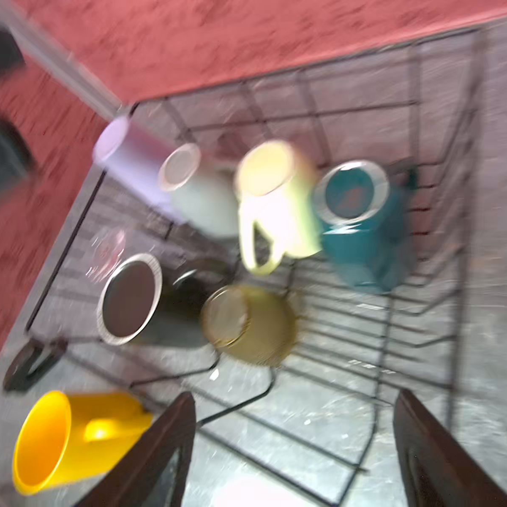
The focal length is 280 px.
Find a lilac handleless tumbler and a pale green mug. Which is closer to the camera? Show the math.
Lilac handleless tumbler: pixel (130, 158), depth ≈ 33.2 cm
Pale green mug: pixel (275, 197), depth ≈ 24.0 cm
Compare the depths: 24.0 < 33.2
Answer: pale green mug
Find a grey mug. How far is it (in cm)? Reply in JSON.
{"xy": [196, 192], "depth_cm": 30.2}
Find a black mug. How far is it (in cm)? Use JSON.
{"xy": [130, 299], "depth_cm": 27.2}
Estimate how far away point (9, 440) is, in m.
0.45
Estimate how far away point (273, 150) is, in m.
0.25
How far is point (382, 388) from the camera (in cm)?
26.9
